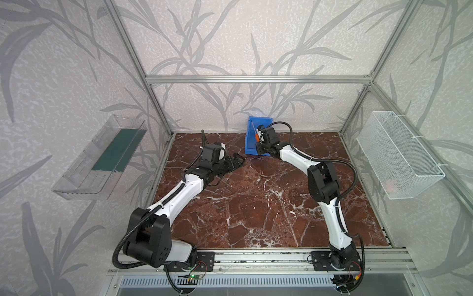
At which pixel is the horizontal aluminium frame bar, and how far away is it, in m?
(149, 79), 0.955 m
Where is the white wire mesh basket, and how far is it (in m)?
(409, 174), 0.623 m
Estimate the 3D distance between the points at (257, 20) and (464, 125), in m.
0.83
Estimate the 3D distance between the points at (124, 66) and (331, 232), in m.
1.11
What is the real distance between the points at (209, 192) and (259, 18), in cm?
84.9
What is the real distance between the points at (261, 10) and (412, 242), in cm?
114.9
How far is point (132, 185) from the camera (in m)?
0.89
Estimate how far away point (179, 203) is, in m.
0.49
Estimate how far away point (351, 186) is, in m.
0.57
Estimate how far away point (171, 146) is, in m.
1.18
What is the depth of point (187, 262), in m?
0.64
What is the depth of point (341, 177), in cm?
103.0
